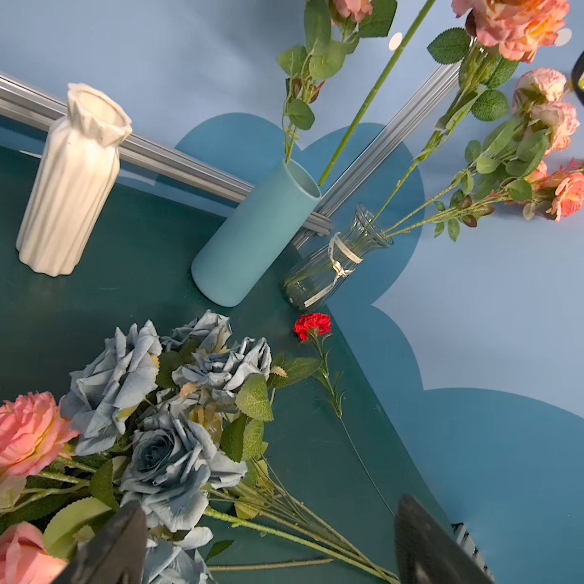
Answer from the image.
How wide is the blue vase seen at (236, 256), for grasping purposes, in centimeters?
Around 8.1 cm across.
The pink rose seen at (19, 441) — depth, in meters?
Approximately 0.208 m.
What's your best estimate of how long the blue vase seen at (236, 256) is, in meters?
I make the blue vase seen at (236, 256) about 0.215 m.
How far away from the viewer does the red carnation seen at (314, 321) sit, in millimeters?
The red carnation seen at (314, 321) sits about 584 mm away.
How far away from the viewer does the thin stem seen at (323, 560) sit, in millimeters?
Depth: 388 mm.
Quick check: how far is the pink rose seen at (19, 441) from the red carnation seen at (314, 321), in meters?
Looks like 0.449 m.
